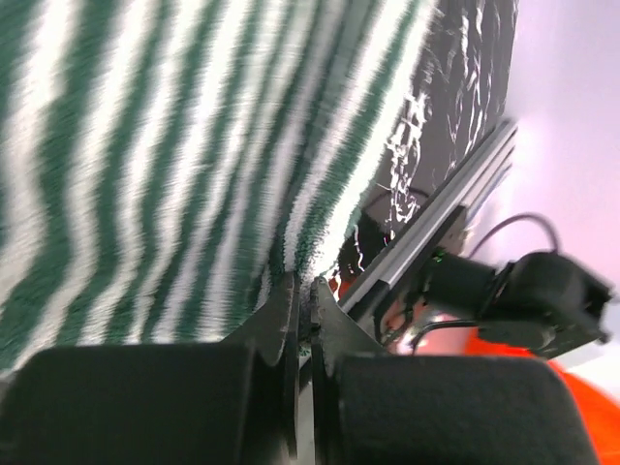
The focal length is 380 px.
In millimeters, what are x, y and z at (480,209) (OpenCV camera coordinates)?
(238, -37, 528)

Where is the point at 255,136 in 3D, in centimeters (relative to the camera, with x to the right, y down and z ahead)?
(-2.4, -4.2, 16.0)

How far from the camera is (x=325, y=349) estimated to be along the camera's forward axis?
0.07 m

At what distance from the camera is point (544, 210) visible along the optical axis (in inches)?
24.06

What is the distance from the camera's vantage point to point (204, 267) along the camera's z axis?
0.521 feet

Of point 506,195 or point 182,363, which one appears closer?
point 182,363

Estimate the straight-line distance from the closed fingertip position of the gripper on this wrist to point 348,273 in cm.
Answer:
14.0

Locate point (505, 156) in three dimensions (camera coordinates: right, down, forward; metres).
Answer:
(0.286, -0.117, 0.553)

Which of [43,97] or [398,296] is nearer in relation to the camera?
[43,97]

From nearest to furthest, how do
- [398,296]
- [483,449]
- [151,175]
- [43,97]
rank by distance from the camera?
[483,449] → [43,97] → [151,175] → [398,296]

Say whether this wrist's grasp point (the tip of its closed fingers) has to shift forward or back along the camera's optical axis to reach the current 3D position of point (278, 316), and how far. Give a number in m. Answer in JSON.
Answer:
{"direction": "back", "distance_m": 0.052}

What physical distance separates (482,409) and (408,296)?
1.151 ft

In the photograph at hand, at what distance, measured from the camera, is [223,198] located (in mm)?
156

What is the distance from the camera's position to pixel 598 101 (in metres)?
0.48

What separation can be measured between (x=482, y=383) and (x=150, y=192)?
5.12 inches

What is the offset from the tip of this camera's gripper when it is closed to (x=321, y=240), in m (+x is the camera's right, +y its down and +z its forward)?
(0.006, -0.017, -0.004)

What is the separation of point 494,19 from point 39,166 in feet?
1.37

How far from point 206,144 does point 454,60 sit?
27.0 centimetres

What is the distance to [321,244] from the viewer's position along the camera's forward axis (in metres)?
0.14

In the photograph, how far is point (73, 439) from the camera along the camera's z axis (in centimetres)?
2.9

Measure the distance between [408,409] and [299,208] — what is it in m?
0.13

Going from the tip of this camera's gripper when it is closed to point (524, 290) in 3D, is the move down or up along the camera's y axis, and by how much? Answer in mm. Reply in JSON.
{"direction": "down", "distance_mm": 27}

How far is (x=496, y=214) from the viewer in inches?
24.32

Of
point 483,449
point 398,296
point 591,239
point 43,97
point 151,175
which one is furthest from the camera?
point 591,239

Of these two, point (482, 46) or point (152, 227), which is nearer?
point (152, 227)

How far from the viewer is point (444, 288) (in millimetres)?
374

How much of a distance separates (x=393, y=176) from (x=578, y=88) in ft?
1.21
